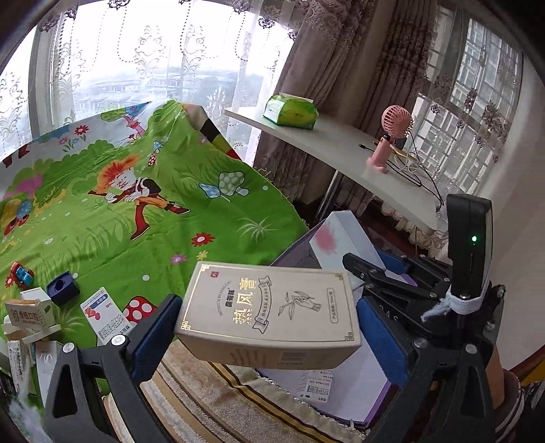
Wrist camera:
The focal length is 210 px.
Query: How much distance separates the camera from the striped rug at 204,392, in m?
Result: 0.128 meters
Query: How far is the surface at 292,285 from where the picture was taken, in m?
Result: 0.107 meters
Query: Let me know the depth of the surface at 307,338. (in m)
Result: 0.085 meters
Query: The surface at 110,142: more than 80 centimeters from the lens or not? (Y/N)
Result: N
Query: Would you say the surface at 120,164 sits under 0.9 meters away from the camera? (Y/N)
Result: Y
